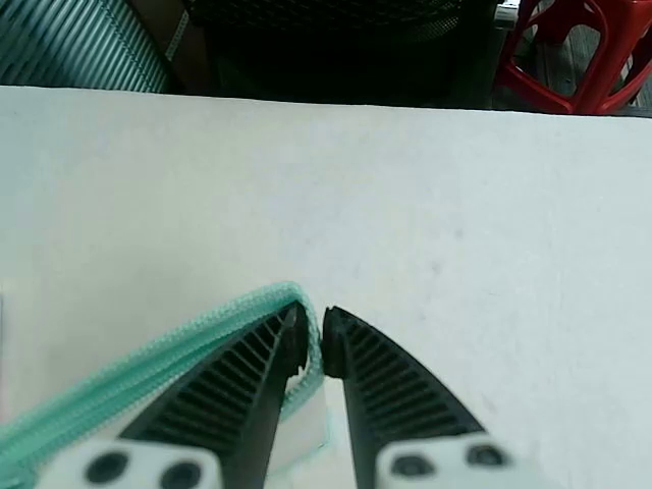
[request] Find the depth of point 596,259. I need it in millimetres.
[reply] The camera is 346 millimetres from point 596,259.
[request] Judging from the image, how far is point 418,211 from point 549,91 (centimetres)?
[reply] Close to 98.7 centimetres.
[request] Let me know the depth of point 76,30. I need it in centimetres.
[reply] 93.7 centimetres or so.
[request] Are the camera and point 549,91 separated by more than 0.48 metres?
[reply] Yes
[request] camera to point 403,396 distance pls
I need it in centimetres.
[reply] Roughly 9.7 centimetres from the viewpoint.
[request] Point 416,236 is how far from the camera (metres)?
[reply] Estimated at 0.360 metres.
